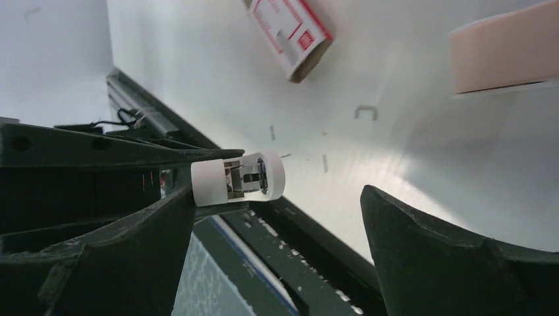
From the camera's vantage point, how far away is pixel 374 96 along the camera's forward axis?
0.162m

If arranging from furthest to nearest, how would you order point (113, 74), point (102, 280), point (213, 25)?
1. point (113, 74)
2. point (213, 25)
3. point (102, 280)

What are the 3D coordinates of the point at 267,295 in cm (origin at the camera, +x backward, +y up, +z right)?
(-28.4, -13.8, -1.4)

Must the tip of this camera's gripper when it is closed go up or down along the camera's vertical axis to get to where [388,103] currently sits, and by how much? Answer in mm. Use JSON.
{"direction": "up", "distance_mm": 47}

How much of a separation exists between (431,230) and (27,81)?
764 millimetres

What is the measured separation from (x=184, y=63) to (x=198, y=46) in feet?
0.138

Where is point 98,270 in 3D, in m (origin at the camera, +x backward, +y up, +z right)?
(-0.068, -0.027, -0.045)

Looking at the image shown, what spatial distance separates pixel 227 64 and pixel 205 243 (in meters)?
0.238

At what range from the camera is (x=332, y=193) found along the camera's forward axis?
201 millimetres

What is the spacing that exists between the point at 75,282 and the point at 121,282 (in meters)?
0.019

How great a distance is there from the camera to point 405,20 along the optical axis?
0.142 metres

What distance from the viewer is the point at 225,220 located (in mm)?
333

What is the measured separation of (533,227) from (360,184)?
85mm

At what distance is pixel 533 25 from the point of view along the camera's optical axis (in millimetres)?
83

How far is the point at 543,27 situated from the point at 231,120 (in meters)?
0.240

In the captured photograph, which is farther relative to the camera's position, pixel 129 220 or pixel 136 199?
pixel 136 199

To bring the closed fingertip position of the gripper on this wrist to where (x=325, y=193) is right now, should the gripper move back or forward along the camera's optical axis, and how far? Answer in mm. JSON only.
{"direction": "forward", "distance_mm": 56}

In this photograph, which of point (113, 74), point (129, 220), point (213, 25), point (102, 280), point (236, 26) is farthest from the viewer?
point (113, 74)

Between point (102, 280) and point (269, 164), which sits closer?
point (102, 280)

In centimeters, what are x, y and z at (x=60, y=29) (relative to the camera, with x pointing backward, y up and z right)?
(-56.9, 26.1, -45.0)

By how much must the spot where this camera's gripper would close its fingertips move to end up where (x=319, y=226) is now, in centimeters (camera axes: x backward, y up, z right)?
(-7.0, -3.5, 3.1)

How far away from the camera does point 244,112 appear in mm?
264

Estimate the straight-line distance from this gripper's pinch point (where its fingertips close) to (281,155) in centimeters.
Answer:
8.8

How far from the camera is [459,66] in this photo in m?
0.105

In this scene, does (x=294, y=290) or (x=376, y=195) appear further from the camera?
(x=294, y=290)

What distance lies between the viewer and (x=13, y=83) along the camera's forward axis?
559 millimetres

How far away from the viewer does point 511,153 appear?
11.9 centimetres
